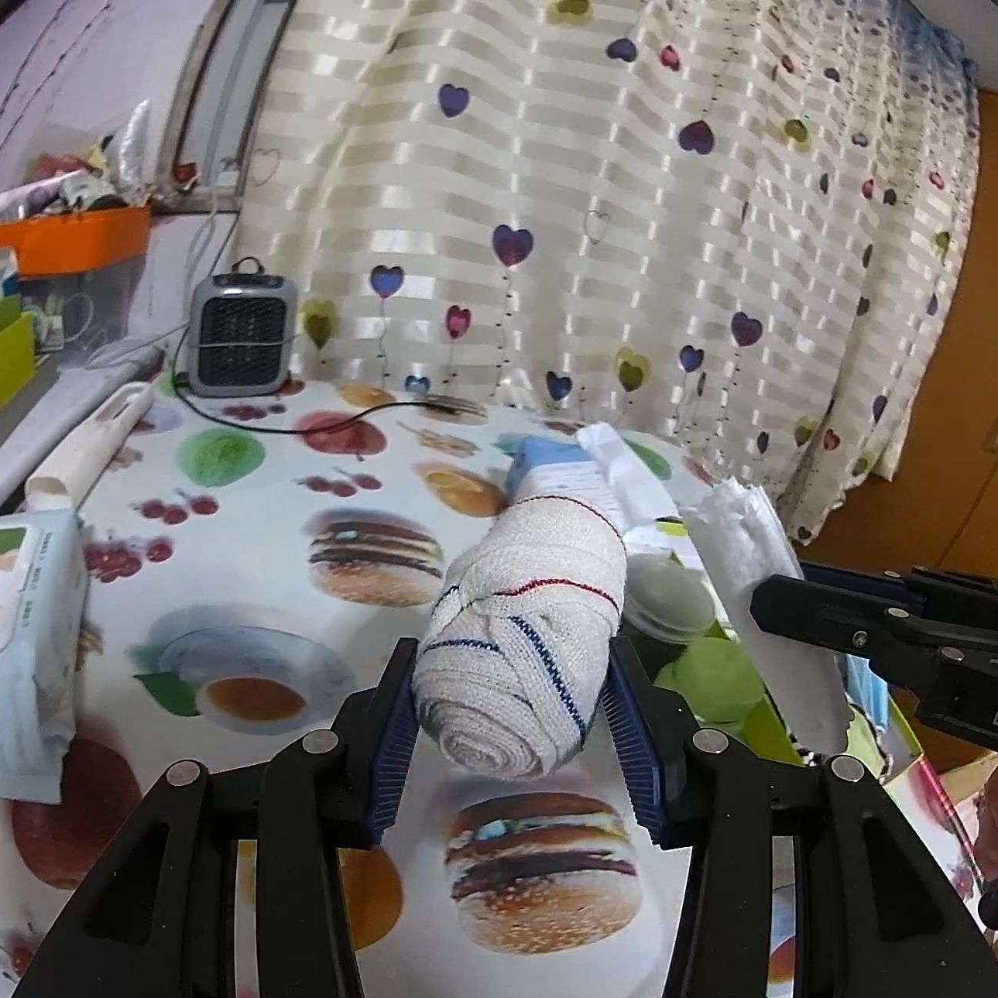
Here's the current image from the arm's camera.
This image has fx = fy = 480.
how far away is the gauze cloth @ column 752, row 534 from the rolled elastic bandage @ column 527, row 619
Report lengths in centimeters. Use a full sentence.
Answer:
As the crow flies, the rolled elastic bandage to the gauze cloth is 8.8 centimeters.
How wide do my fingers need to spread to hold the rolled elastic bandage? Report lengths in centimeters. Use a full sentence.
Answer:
The physical width of the rolled elastic bandage comes out to 4.0 centimeters.
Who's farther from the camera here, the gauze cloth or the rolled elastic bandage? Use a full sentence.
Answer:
Ranking the gauze cloth and the rolled elastic bandage by depth, the farther comes out as the gauze cloth.
